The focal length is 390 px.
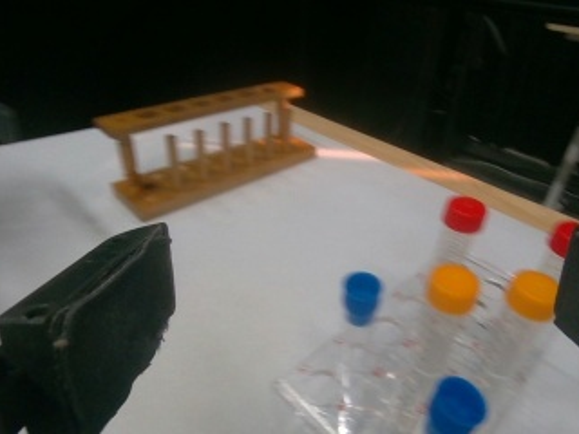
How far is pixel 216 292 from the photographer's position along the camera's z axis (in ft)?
1.035

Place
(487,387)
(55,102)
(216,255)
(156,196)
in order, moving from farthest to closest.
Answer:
(55,102)
(156,196)
(216,255)
(487,387)

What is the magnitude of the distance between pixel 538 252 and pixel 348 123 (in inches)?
55.22

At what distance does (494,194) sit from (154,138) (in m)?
0.465

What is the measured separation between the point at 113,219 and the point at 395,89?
137.7 centimetres

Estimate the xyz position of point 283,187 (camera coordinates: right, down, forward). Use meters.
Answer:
(-0.006, -0.034, 0.458)

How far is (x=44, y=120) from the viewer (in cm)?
99.9

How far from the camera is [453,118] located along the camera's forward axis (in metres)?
1.608

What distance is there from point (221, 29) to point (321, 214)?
108.1 cm

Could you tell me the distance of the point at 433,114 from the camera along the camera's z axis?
165.7cm

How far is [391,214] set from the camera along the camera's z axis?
415 millimetres

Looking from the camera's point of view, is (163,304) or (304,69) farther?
(304,69)

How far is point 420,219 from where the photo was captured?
40.7cm

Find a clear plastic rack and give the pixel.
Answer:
(339, 384)

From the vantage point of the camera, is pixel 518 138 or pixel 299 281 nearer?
pixel 299 281

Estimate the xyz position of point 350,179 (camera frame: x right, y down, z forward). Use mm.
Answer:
(75, -45, 476)

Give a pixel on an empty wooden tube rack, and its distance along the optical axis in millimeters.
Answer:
[203, 150], 411 millimeters

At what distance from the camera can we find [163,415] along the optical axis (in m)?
0.233

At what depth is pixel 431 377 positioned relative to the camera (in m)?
0.176
